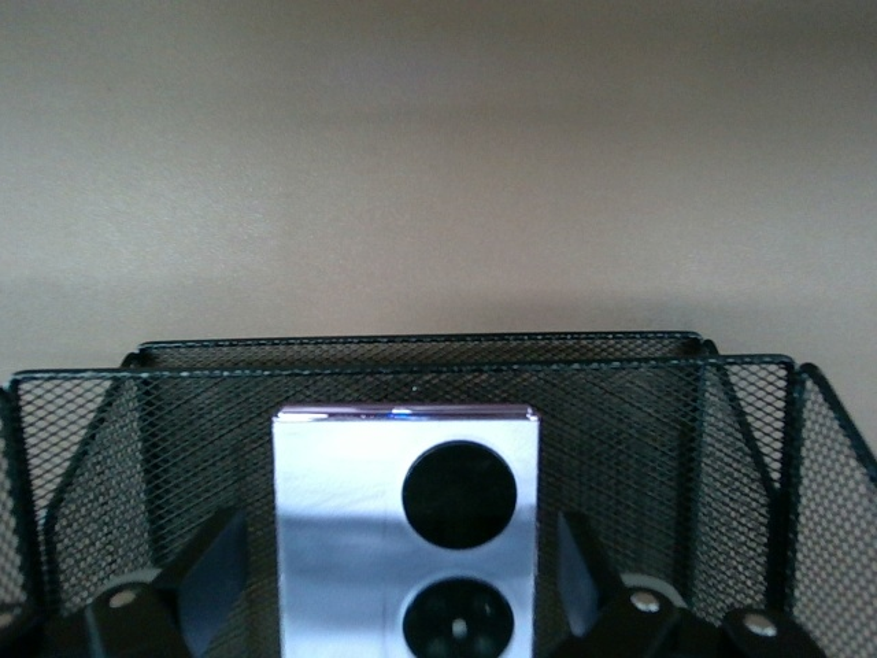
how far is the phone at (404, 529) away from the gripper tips It measures 1.6 centimeters.
